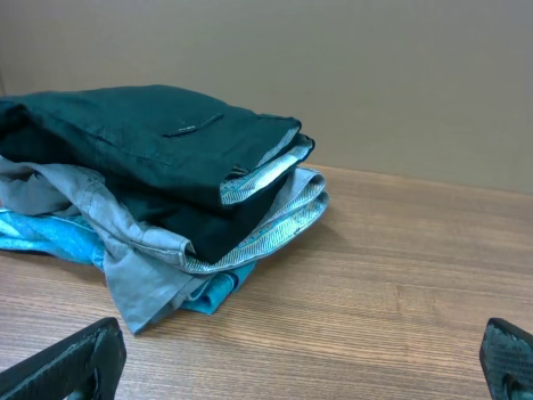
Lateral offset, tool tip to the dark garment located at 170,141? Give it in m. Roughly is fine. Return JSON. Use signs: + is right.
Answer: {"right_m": -0.11}
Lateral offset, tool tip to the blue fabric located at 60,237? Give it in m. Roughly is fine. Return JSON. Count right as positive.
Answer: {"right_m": -0.22}
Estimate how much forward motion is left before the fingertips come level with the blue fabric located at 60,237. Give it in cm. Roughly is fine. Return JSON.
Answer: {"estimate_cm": 21}
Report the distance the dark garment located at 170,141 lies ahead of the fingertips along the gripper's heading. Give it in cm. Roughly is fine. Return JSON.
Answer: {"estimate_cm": 23}
